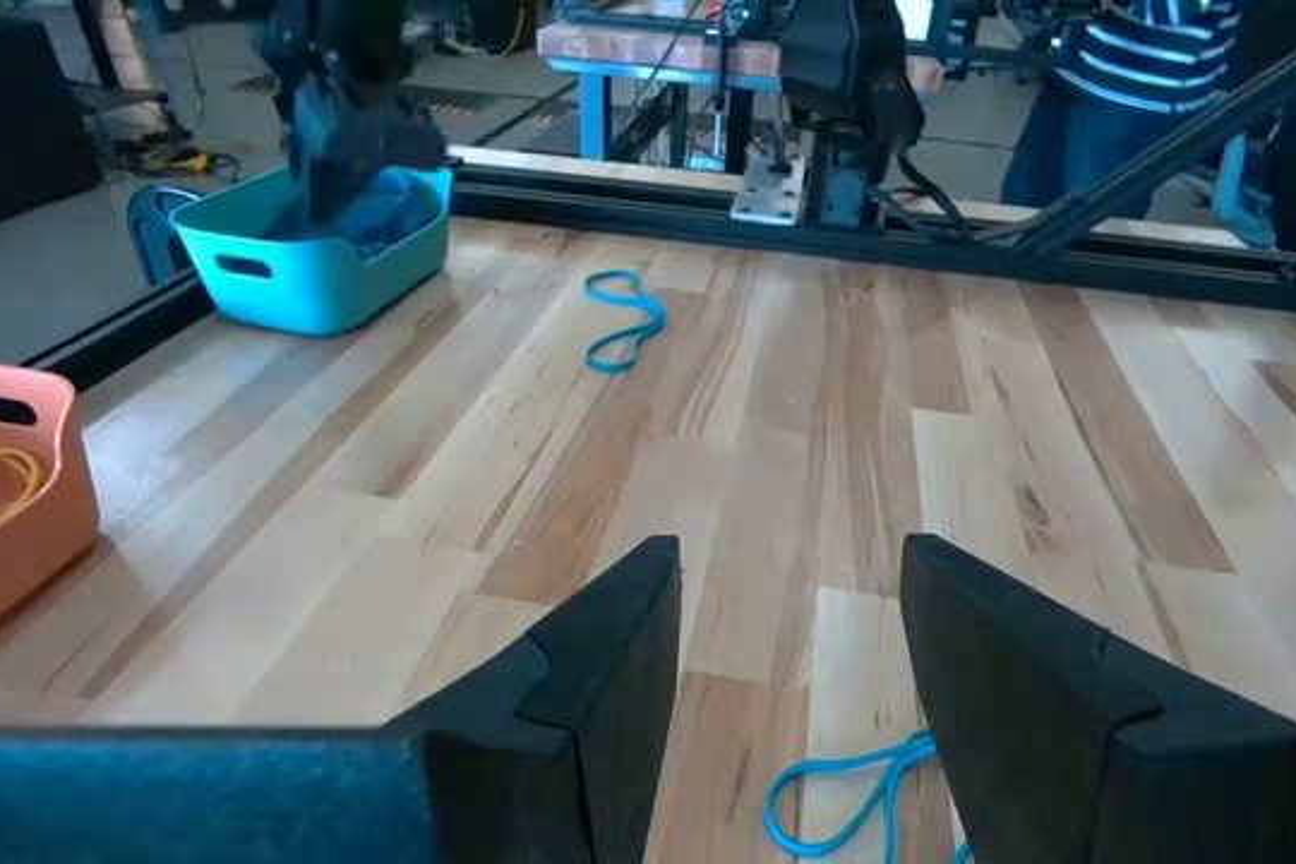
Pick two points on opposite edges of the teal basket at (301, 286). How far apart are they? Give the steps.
Real size ≈ 14.6 cm
Opposite edges: (188, 252), (447, 252)
Size in the image = 447 - 188 = 259 px
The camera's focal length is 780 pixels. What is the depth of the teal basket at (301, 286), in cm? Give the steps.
Depth = focal length × real size / size in the image = 780 × 14.6 / 259 = 44.0 cm
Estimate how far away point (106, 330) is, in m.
0.391
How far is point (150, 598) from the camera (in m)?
0.274
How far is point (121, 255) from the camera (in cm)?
250.1
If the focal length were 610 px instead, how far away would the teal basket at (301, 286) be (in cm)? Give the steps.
Depth = focal length × real size / size in the image = 610 × 14.6 / 259 = 34.4 cm
